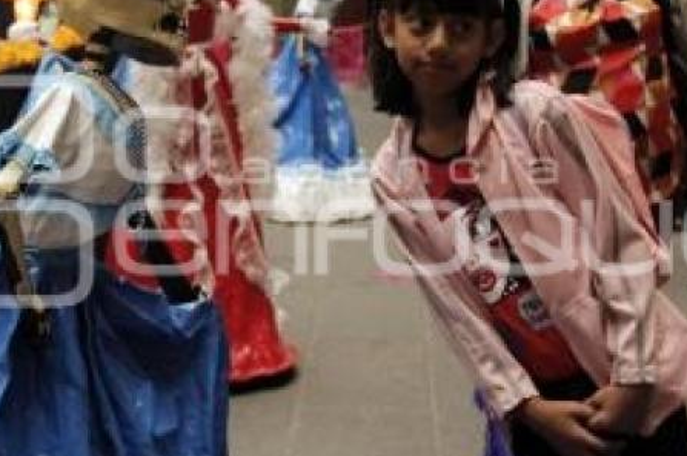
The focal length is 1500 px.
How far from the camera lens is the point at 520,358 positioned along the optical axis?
250cm

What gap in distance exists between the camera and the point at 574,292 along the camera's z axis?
2377 millimetres

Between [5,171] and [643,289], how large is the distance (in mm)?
1132

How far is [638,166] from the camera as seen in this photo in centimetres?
327

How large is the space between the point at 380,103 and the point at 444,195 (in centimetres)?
20

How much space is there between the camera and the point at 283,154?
850cm

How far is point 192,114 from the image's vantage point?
4.98 meters

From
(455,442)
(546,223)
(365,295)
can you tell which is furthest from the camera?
(365,295)

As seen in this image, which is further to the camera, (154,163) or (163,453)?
(154,163)

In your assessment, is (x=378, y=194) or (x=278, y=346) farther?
(x=278, y=346)

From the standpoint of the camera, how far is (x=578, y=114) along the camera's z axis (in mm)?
2448

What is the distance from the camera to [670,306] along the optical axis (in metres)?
2.54

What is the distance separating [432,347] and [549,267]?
11.3 ft

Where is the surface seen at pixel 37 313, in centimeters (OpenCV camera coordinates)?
(-56, 16, 275)

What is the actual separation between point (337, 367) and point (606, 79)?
2.50 meters

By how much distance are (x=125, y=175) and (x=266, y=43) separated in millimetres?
2537

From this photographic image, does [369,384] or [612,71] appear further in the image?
[369,384]

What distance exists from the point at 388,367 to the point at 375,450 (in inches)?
37.1

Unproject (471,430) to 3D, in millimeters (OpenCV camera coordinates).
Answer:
(402, 640, 4790)

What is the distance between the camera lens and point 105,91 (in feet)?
9.56

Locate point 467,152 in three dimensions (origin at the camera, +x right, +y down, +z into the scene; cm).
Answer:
(20, -12, 240)

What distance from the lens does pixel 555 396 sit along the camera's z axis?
98.0 inches

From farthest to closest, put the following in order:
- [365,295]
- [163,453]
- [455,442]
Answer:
1. [365,295]
2. [455,442]
3. [163,453]
